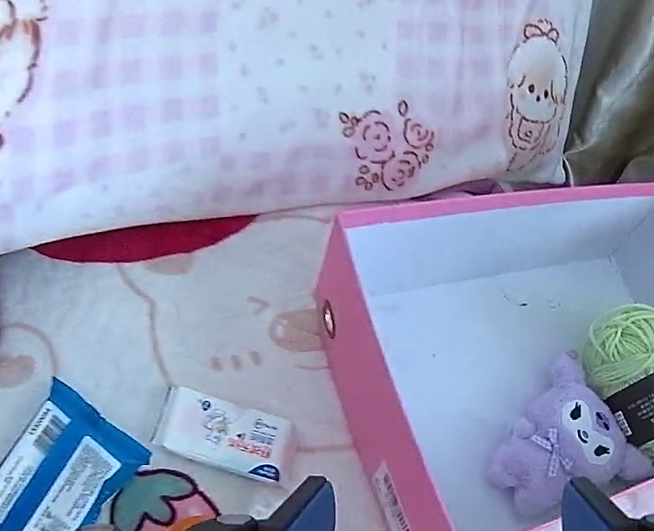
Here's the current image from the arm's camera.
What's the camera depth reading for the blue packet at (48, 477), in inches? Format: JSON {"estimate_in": 13.5}
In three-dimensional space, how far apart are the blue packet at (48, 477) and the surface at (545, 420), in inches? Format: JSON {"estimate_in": 12.9}
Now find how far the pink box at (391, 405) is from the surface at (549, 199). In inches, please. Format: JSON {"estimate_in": 7.6}
